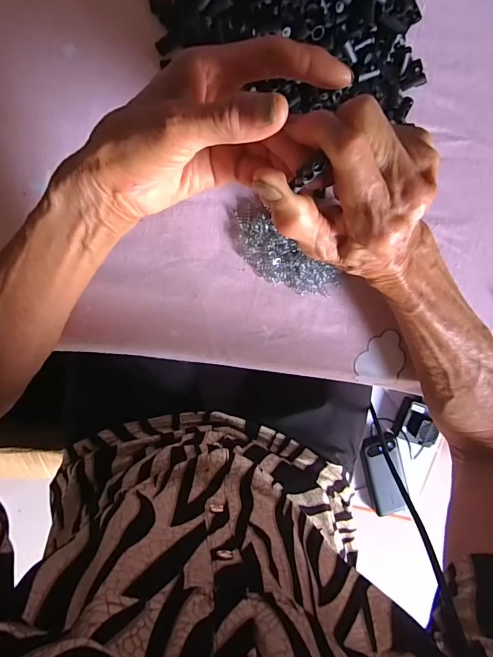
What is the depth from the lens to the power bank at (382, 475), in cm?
79.8
